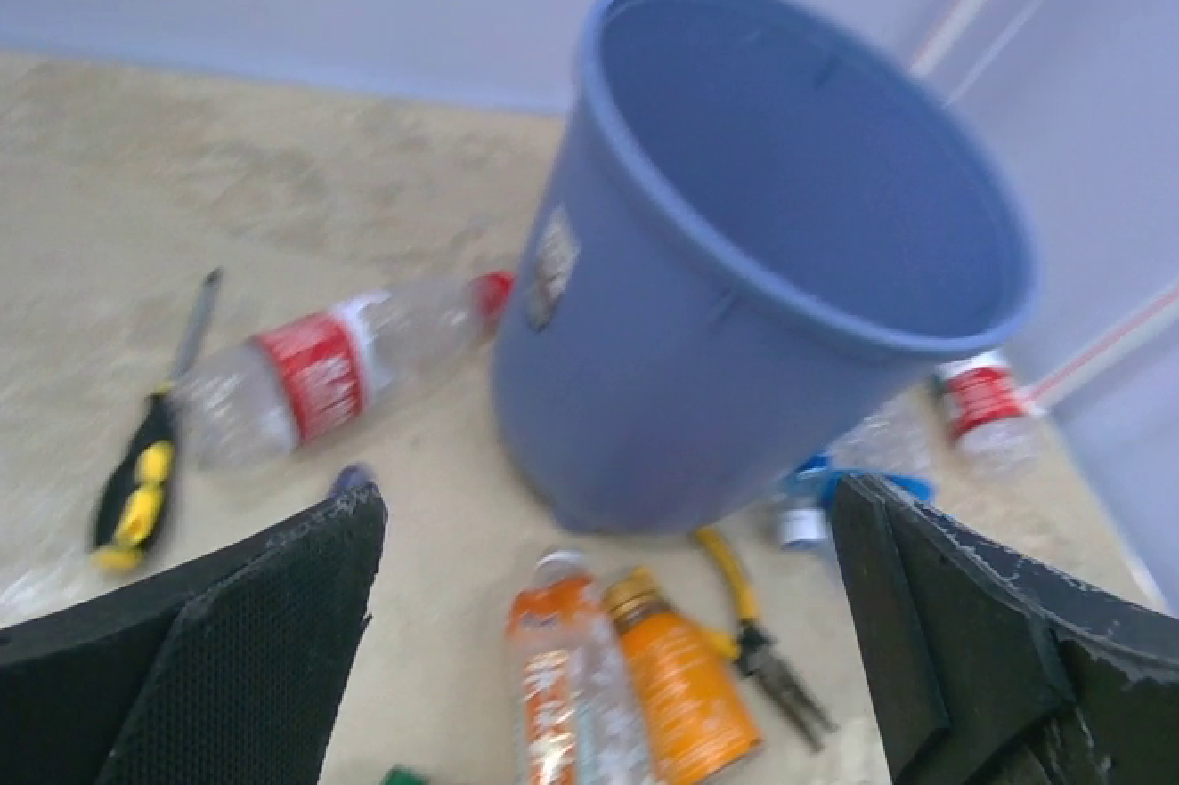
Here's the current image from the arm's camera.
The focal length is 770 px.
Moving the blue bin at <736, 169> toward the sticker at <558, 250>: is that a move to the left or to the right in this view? Left
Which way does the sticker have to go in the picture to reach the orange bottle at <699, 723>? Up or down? Down
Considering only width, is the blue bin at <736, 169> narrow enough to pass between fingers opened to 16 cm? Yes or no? No
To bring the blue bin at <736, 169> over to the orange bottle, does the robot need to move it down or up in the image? Down
